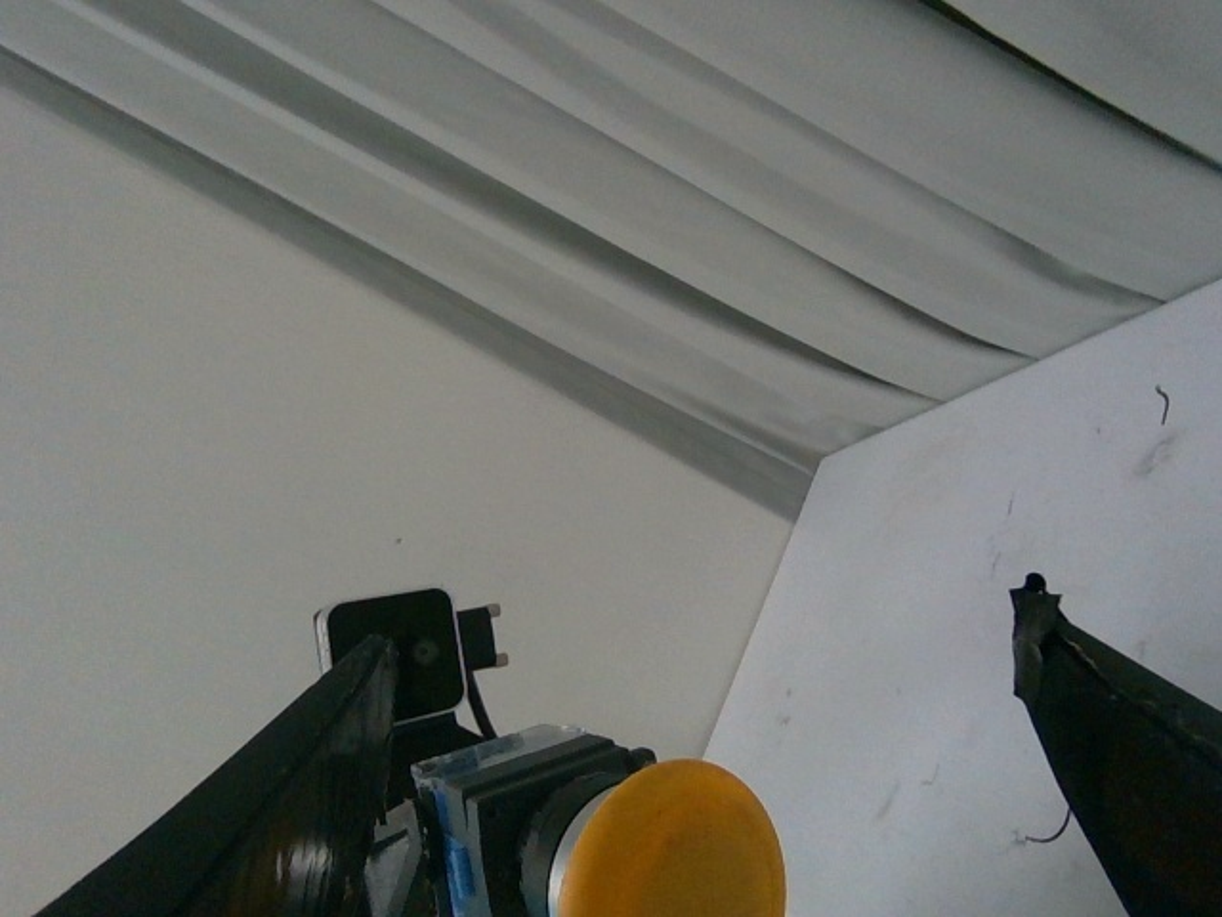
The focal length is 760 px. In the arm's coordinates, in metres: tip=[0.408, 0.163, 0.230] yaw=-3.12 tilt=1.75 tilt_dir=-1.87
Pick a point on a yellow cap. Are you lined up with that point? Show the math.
Yellow cap: pixel (680, 841)
Going straight down, the gripper lands: right of the picture
Error right in the picture ~ -0.022 m
Error up in the picture ~ -0.005 m
Picture right, in the arm's axes = (cos(yaw), sin(yaw)) = (cos(-3.12), sin(-3.12)) = (-1.000, -0.022)
Picture up, in the arm's axes = (-sin(yaw), cos(yaw)) = (0.022, -1.000)
Move = error right * picture right + error up * picture up = -0.022 * (-1.000, -0.022) + (-0.005) * (0.022, -1.000) = (0.022, 0.005) m
Target = tip + move = (0.408, 0.163) + (0.022, 0.005) = (0.430, 0.168) m
Length of the move = sqrt(0.022**2 + 0.005**2) = 0.023 m
Lined up (within 0.02 m)? 0.023 >= 0.02, so no
